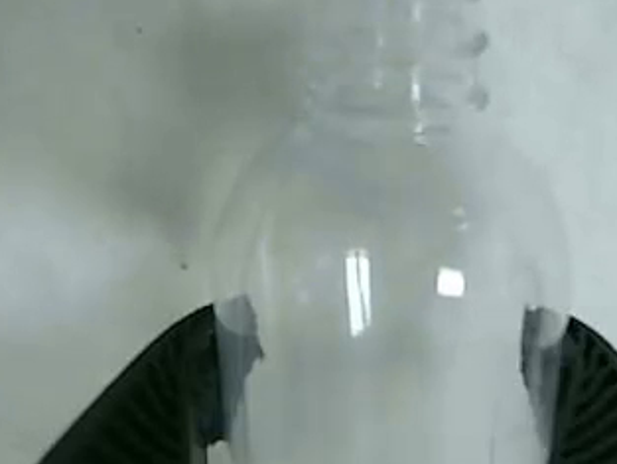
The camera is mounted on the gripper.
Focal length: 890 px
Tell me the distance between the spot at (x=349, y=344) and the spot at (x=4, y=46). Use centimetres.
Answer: 6.7 centimetres
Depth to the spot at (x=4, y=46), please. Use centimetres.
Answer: 13.3 centimetres
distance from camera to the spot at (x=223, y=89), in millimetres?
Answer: 134 millimetres
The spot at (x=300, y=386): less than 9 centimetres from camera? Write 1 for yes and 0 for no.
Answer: 0
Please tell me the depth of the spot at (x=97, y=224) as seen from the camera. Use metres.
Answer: 0.142 metres
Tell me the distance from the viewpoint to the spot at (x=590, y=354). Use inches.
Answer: 4.7 inches
